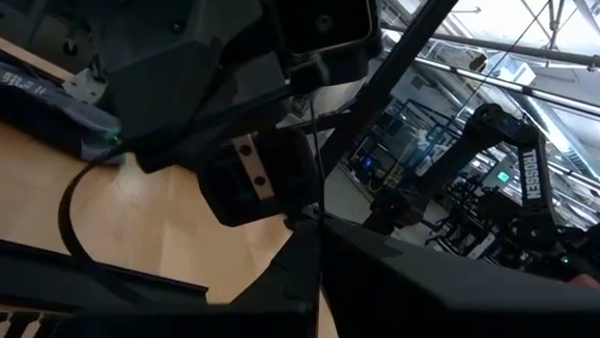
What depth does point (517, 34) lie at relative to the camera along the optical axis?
3.74 meters

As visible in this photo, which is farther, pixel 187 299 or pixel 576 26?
pixel 576 26

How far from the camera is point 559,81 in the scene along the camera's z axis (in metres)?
3.89

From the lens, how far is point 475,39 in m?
4.16

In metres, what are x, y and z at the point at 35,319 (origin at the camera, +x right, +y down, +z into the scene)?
(-0.154, 0.088, 0.188)

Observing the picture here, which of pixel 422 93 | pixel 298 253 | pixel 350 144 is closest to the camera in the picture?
pixel 298 253

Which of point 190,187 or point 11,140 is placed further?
point 190,187

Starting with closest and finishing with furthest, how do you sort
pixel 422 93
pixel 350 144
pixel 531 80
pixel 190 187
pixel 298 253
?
pixel 298 253, pixel 190 187, pixel 350 144, pixel 531 80, pixel 422 93

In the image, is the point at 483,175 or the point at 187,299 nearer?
the point at 187,299

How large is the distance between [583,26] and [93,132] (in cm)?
423.5

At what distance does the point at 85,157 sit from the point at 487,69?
4878 millimetres

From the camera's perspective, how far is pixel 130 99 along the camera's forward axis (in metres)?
0.09

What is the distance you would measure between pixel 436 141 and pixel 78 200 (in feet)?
15.05

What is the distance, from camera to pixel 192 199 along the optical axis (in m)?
0.50

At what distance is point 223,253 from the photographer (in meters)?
0.43

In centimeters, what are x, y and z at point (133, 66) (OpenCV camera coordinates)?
(-4.8, -2.9, 9.5)

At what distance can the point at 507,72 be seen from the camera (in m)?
4.24

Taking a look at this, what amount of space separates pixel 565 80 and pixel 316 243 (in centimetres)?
484.2

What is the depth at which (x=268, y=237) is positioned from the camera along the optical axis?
54.3 cm

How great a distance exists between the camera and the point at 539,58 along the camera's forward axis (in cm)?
362.1

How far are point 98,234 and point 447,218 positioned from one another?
477.5cm

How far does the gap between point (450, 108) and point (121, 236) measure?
15.543 feet

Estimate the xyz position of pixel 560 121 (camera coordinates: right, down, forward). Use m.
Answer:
(3.331, -0.603, 4.356)
